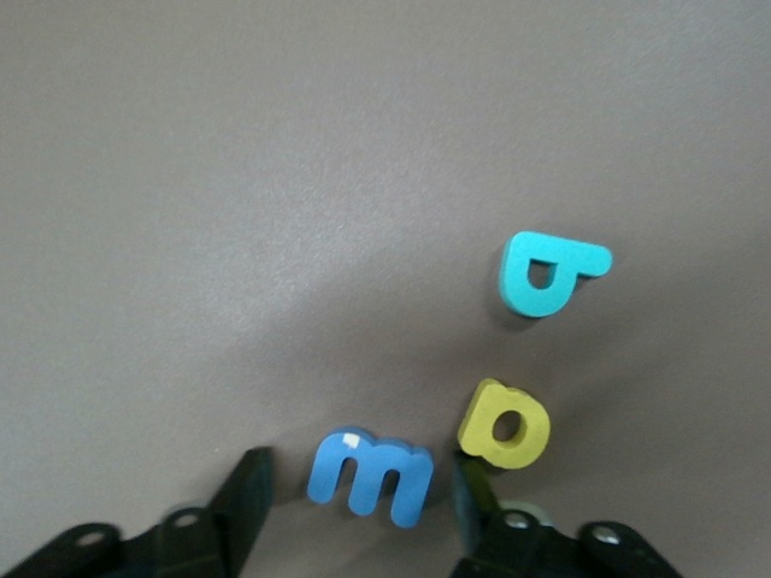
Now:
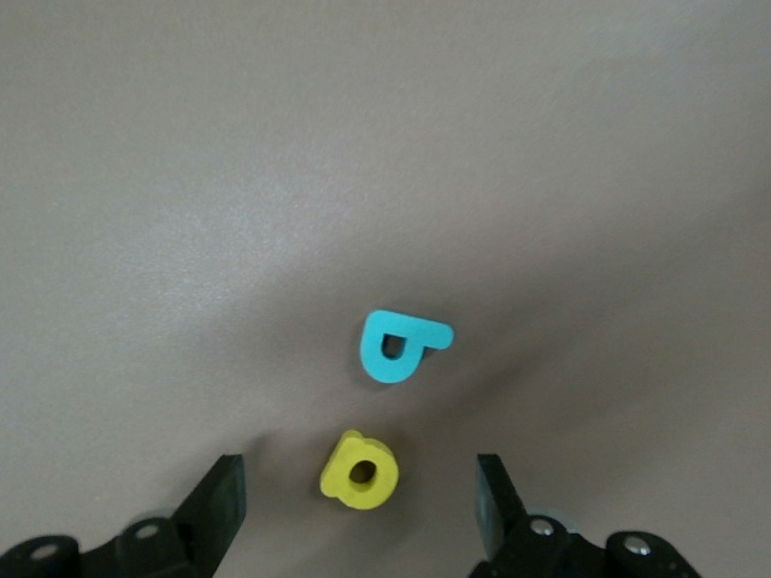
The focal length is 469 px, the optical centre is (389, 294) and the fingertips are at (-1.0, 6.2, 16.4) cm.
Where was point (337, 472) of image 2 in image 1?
[478, 425]
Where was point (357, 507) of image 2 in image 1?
[505, 467]
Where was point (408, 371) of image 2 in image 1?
[560, 302]
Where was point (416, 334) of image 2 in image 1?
[568, 258]
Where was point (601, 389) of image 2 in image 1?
out of view
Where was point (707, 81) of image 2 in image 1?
out of view
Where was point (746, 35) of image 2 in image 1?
out of view
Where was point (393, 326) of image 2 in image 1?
[541, 250]
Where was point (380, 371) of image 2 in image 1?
[527, 303]
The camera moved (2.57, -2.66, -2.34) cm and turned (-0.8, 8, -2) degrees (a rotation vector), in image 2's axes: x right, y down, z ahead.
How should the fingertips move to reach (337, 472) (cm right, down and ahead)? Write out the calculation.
Match in image 1: (478, 425)
Lens distortion: small
Without the rotation = (478, 425) rotated by (0.8, -8, 2) degrees = (407, 418)
Shift in x = 407 - 337 = 70 px
Pixels from centre = 407 - 389 = 18 px
Depth = (focal length × move right - pixels from centre × move ahead) / shift = (469 × 2.57 - 18 × (-2.34)) / 70 = (1205.33 - (-42.12)) / 70 = 1247.45 / 70 = 17.8 cm
Right of the camera = (x - centre x) × depth / focal length = (337 - 389) × 17.8 / 469 = -2.0 cm
Down from the camera = (y - centre y) × depth / focal length = (472 - 294) × 17.8 / 469 = 6.8 cm
Offset = (right, down, depth) - fingertips = (-2.0, 6.8, 17.8) - (-1.0, 6.2, 16.4) = (-1.0, 0.6, 1.4) cm
Between the fingers? maybe
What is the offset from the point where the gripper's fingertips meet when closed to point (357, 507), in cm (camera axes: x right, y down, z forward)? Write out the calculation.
Match in image 1: (505, 467)
Lens distortion: small
Without the rotation = (505, 467) rotated by (0.8, -8, 2) degrees = (431, 458)
Shift in x = 431 - 357 = 74 px
Pixels from centre = 431 - 389 = 42 px
Depth = (focal length × move right - pixels from centre × move ahead) / shift = (469 × 2.57 - 42 × (-2.34)) / 74 = (1205.33 - (-98.28)) / 74 = 1303.61 / 74 = 17.6 cm
Right of the camera = (x - centre x) × depth / focal length = (357 - 389) × 17.6 / 469 = -1.2 cm
Down from the camera = (y - centre y) × depth / focal length = (507 - 294) × 17.6 / 469 = 8.0 cm
Offset = (right, down, depth) - fingertips = (-1.2, 8.0, 17.6) - (-1.0, 6.2, 16.4) = (-0.2, 1.8, 1.2) cm
Between the fingers? no
